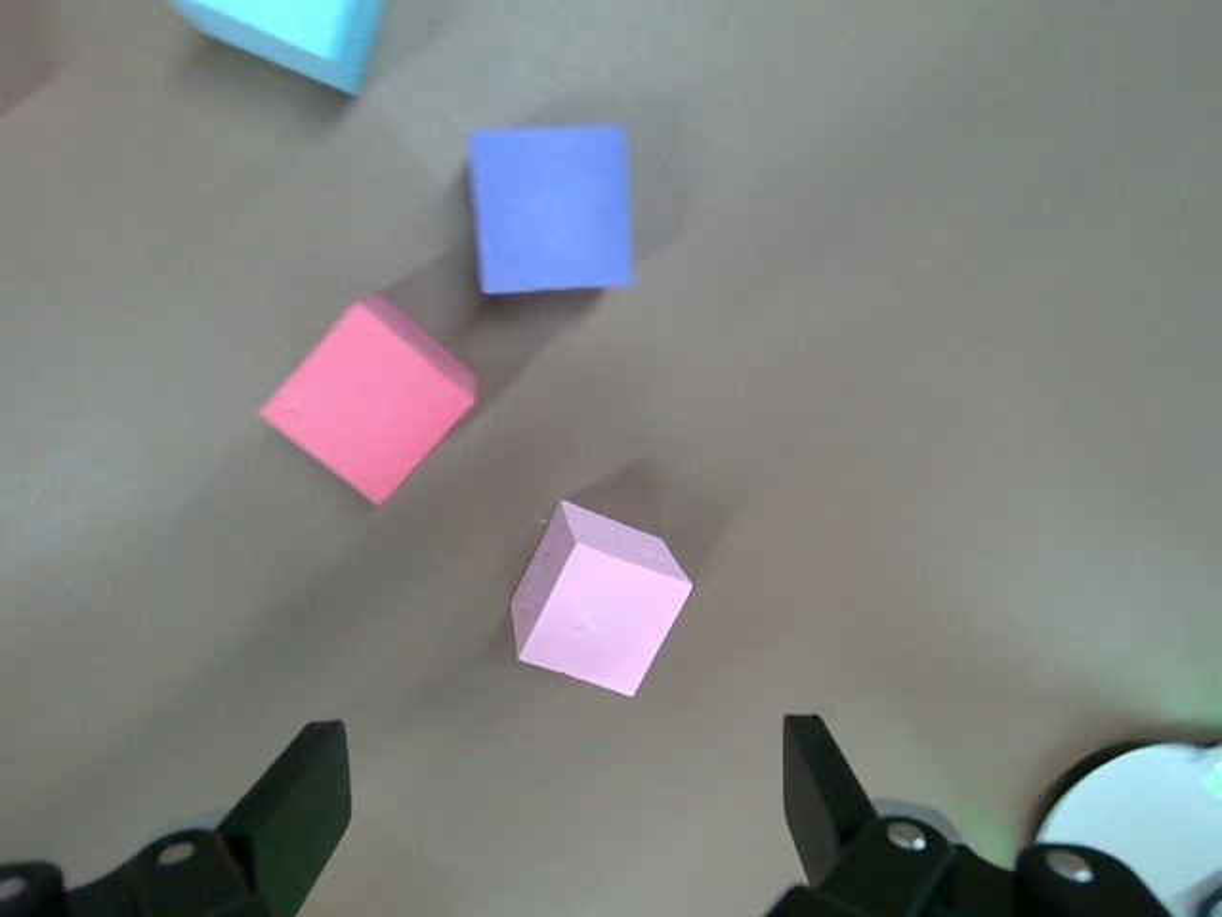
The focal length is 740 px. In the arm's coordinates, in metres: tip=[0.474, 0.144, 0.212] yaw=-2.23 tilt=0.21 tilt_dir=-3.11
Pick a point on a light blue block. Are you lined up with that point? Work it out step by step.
Light blue block: pixel (319, 39)
Going straight down, the gripper lands at: (530, 463)
Error right in the picture ~ -0.068 m
Error up in the picture ~ 0.175 m
Picture right, in the arm's axes = (cos(yaw), sin(yaw)) = (cos(-2.23), sin(-2.23)) = (-0.612, -0.790)
Picture up, in the arm's axes = (-sin(yaw), cos(yaw)) = (0.790, -0.612)
Move = error right * picture right + error up * picture up = -0.068 * (-0.612, -0.790) + 0.175 * (0.790, -0.612) = (0.180, -0.053) m
New position = tip + move = (0.474, 0.144) + (0.180, -0.053) = (0.654, 0.091) m
Length of the move = sqrt(0.180**2 + (-0.053)**2) = 0.188 m
Lined up (within 0.02 m)? 0.188 >= 0.02, so no
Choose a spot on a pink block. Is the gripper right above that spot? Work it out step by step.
Pink block: pixel (379, 392)
Going straight down, the gripper lands at: (530, 463)
Error right in the picture ~ -0.060 m
Error up in the picture ~ 0.050 m
Picture right, in the arm's axes = (cos(yaw), sin(yaw)) = (cos(-2.23), sin(-2.23)) = (-0.612, -0.790)
Picture up, in the arm's axes = (-sin(yaw), cos(yaw)) = (0.790, -0.612)
Move = error right * picture right + error up * picture up = -0.060 * (-0.612, -0.790) + 0.050 * (0.790, -0.612) = (0.076, 0.017) m
New position = tip + move = (0.474, 0.144) + (0.076, 0.017) = (0.550, 0.161) m
Length of the move = sqrt(0.076**2 + 0.017**2) = 0.078 m
Lined up (within 0.02 m)? 0.078 >= 0.02, so no
